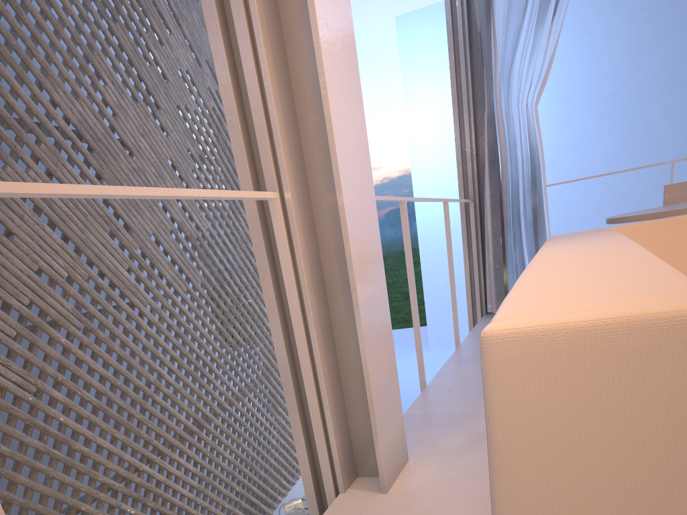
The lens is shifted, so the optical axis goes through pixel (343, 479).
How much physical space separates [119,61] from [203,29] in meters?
1.08

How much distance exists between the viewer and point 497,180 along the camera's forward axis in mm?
2200

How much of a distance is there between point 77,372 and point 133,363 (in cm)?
39

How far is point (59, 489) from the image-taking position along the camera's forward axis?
7.73ft

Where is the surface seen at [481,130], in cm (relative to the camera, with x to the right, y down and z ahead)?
(58, -146, 230)

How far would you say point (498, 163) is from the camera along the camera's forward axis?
2237mm

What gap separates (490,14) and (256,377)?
2725 millimetres

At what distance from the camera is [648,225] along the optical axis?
103 cm

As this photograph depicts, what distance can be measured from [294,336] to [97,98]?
8.38ft

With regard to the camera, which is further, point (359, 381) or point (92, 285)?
point (92, 285)

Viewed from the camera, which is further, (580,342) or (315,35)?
(315,35)

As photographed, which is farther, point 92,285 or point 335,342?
point 92,285

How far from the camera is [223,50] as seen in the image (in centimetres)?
74

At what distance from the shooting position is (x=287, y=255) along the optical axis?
0.83 meters

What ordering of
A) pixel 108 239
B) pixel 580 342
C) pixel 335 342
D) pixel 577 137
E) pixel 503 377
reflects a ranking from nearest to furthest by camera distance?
1. pixel 580 342
2. pixel 503 377
3. pixel 335 342
4. pixel 108 239
5. pixel 577 137

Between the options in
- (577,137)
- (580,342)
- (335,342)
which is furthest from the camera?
(577,137)

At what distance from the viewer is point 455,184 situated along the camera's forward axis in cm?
786

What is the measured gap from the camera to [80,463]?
2.38 meters

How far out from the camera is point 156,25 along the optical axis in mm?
3078

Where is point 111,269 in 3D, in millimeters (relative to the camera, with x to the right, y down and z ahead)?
(-1108, -1001, 2638)

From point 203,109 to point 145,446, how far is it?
2.30 metres

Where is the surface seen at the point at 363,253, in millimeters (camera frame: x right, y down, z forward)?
(31, -347, 845)

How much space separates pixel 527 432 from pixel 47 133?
2.88m
